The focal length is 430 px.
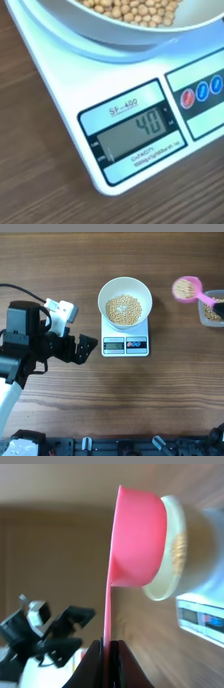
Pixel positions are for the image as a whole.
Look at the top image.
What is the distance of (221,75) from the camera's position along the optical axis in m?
0.329

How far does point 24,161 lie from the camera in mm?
295

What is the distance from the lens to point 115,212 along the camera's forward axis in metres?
0.302

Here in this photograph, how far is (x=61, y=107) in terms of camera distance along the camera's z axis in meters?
0.288

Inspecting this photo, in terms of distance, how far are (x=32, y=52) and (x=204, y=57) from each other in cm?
12.9

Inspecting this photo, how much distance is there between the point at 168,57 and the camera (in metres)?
0.315

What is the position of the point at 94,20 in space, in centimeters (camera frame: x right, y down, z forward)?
(-0.9, -4.8, 22.5)

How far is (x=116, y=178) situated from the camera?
0.292 metres

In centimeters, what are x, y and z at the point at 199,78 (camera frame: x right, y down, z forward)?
(6.7, -2.6, 32.2)

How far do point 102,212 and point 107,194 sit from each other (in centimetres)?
1.8

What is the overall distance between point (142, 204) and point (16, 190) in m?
0.087

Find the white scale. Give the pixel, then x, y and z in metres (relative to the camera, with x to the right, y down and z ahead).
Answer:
(156, 121), at (0.032, 0.007, 0.306)

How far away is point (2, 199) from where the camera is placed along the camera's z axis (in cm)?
28.6

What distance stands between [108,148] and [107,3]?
0.317 feet

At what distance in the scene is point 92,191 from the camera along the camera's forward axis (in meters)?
0.301
